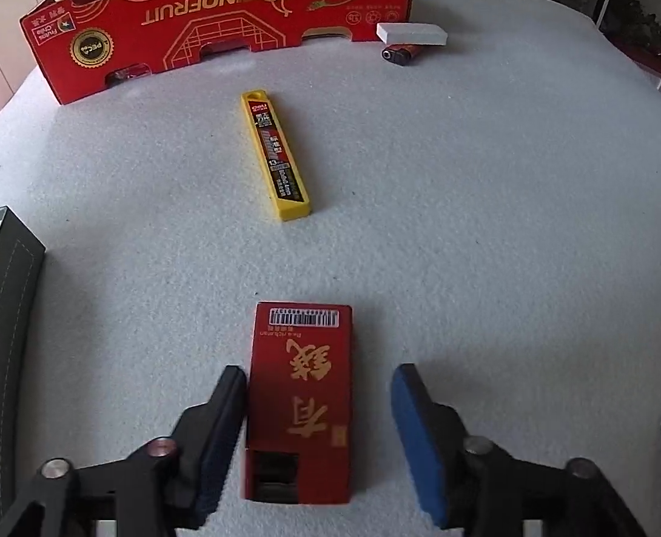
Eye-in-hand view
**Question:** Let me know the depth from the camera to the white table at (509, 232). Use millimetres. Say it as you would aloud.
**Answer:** one hundred fifty-nine millimetres

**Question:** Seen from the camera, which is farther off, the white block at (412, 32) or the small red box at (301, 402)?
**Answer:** the white block

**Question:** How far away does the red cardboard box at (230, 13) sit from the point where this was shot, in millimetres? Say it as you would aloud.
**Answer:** two hundred eight millimetres

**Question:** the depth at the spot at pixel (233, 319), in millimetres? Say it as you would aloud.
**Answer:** one hundred thirty-five millimetres

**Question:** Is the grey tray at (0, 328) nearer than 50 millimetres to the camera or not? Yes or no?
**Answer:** no

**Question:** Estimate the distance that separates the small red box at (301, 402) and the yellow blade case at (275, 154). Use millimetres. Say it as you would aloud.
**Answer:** one hundred thirteen millimetres

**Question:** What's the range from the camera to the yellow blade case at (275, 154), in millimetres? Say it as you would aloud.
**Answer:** one hundred sixty-eight millimetres

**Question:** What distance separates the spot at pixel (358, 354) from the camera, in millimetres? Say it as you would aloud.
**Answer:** one hundred twenty-nine millimetres

